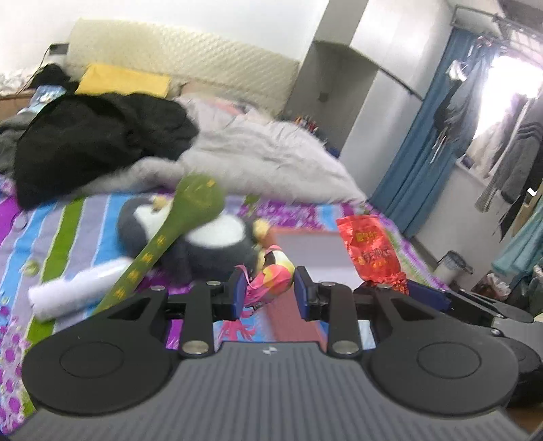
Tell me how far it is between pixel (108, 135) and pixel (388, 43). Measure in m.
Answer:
around 1.995 metres
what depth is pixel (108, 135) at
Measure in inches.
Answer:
around 20.0 inches
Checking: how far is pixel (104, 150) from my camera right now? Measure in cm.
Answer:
around 49.9 centimetres
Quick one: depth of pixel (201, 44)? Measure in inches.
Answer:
around 59.0 inches
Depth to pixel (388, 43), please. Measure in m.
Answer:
around 1.497 metres
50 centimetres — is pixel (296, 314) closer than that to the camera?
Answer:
yes
